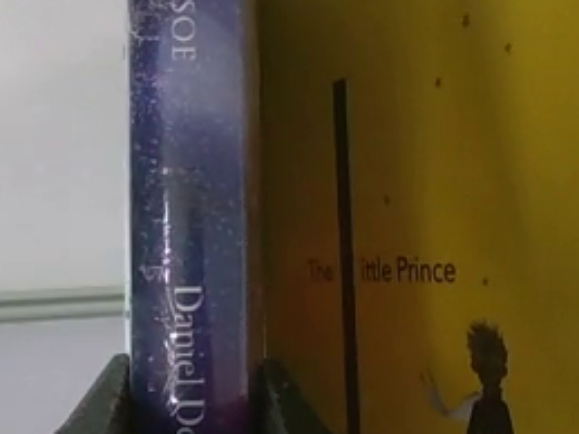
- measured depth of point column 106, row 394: 122 mm
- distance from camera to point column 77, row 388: 984 mm
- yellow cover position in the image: column 504, row 204
